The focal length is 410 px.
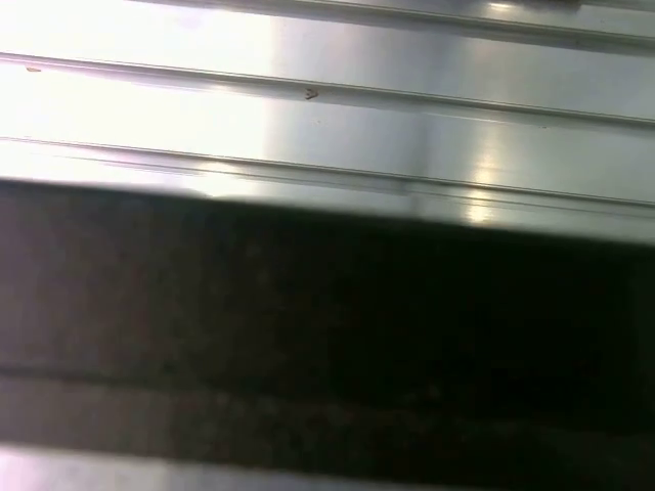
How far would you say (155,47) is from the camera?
0.190 metres

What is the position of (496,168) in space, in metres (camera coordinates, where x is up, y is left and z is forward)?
(0.039, -0.083, 0.195)

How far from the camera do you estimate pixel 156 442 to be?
0.460 feet

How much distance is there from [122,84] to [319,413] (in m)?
0.173

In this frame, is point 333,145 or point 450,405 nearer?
point 450,405

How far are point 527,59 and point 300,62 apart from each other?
10.8cm

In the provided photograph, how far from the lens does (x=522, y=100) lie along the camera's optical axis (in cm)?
19.1

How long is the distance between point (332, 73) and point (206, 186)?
0.265ft

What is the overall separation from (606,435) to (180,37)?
24.0 cm

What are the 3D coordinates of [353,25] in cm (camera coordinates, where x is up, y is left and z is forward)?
(10.7, -1.4, 19.2)

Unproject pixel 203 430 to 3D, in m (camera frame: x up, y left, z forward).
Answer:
(-0.062, 0.042, 0.139)

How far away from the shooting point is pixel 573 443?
0.138 m

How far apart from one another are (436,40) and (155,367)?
0.187 metres

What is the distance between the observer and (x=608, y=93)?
0.627 feet

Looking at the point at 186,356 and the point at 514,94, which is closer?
the point at 186,356

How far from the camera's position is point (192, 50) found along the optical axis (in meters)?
0.190

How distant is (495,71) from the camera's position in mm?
191

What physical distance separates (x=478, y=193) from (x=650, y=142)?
8.5cm

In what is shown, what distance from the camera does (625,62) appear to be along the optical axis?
0.191m

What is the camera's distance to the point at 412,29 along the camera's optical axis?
19.2cm

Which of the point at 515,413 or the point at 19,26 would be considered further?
the point at 19,26
